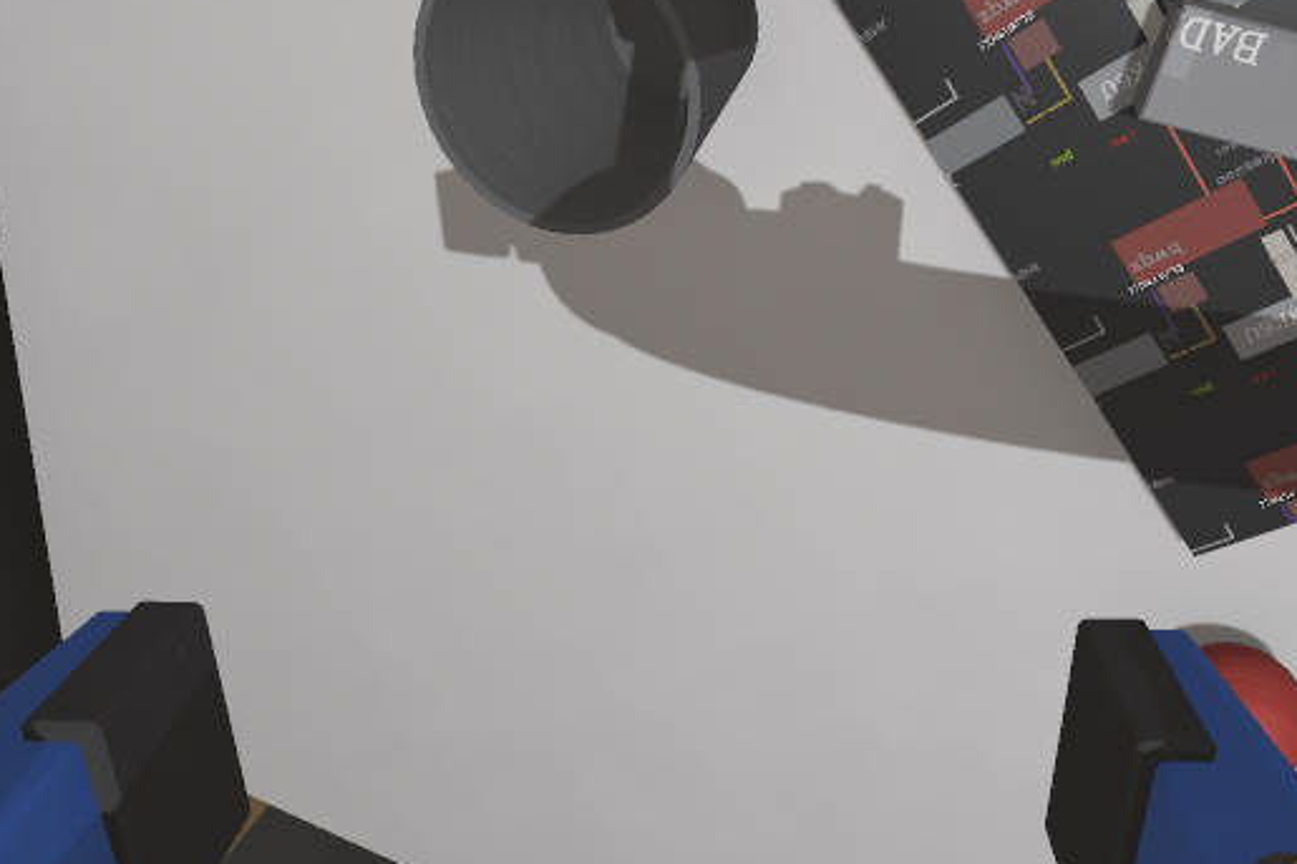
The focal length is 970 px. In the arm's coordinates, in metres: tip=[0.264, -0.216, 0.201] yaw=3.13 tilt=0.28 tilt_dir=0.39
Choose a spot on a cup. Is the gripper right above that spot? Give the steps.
Cup: at (580, 66)
Spot straight below the gripper: (929, 100)
Offset right in the picture ≈ -0.111 m
Offset up in the picture ≈ 0.005 m
Picture right, in the arm's axes = (cos(yaw), sin(yaw)) = (cos(3.13), sin(3.13)) = (-1.000, 0.012)
Picture up, in the arm's axes = (-sin(yaw), cos(yaw)) = (-0.012, -1.000)
Move = offset right × picture right + offset up × picture up = -0.111 × (-1.000, 0.012) + 0.005 × (-0.012, -1.000) = (0.111, -0.006) m
New position = tip + move = (0.264, -0.216) + (0.111, -0.006) = (0.375, -0.222) m
Length of the move = √(0.111² + (-0.006)²) = 0.111 m
Lined up (within 0.02 m)? 0.111 ≥ 0.02, so no
